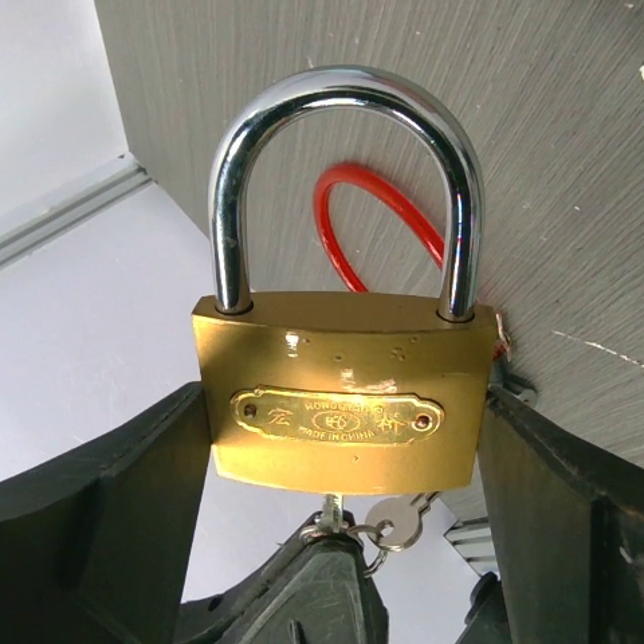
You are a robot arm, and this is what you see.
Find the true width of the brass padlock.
2.2 inches
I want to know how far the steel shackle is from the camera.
4.0 inches
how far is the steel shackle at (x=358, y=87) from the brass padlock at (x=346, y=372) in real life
2.3 inches
